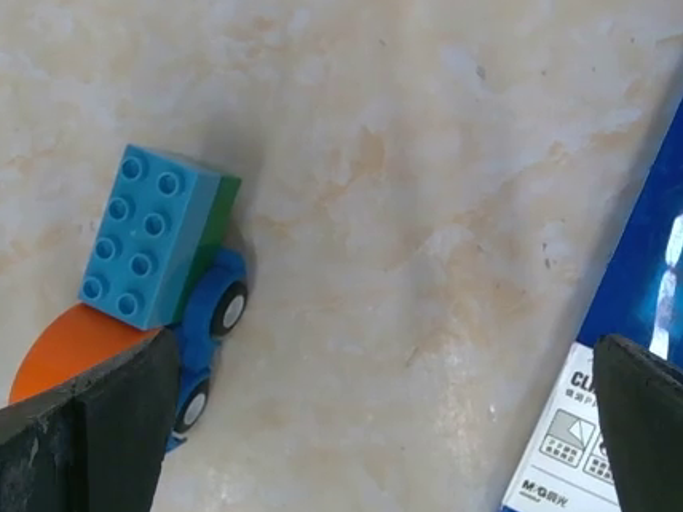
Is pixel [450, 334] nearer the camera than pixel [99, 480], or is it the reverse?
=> pixel [99, 480]
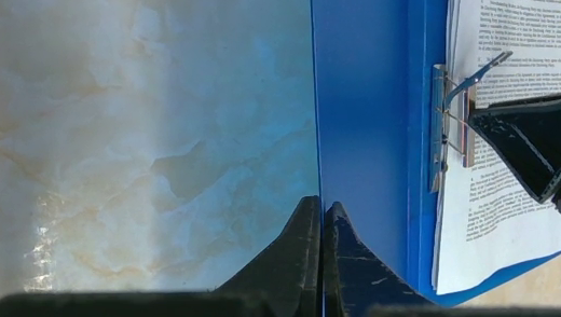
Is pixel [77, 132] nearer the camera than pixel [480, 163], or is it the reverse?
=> pixel [77, 132]
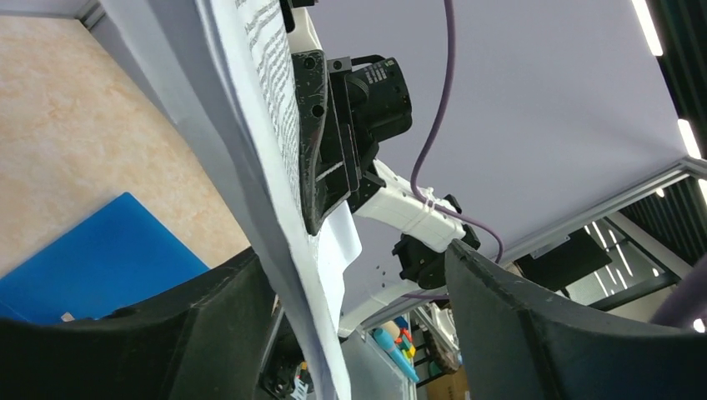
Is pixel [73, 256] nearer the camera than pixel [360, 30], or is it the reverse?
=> pixel [73, 256]
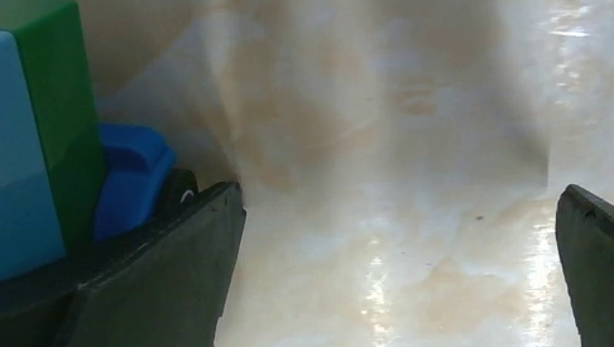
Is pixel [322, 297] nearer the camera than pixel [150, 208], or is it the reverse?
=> pixel [150, 208]
